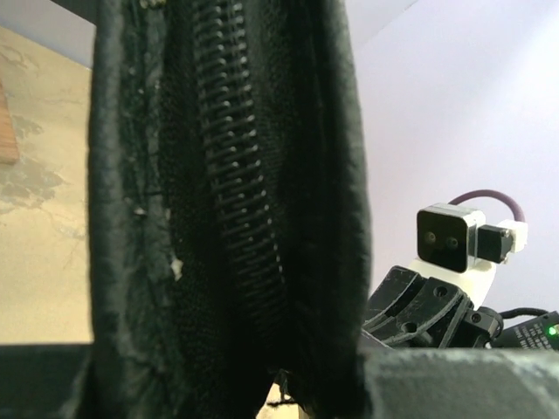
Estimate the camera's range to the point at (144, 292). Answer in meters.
roughly 0.056 m

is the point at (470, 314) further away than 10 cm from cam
yes

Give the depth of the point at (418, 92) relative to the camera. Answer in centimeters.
roughly 77.5 cm

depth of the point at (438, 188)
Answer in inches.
roughly 28.4 in

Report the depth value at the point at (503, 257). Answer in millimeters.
roughly 241 mm

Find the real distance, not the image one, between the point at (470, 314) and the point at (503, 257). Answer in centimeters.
roughly 4.7 cm

